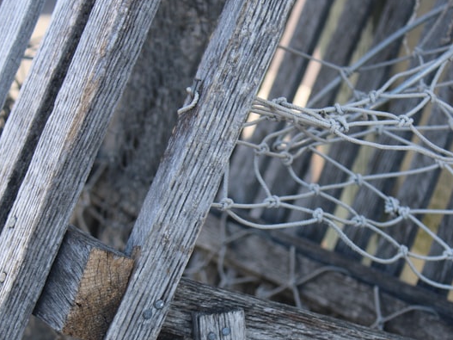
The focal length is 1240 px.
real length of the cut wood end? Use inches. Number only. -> 1.8
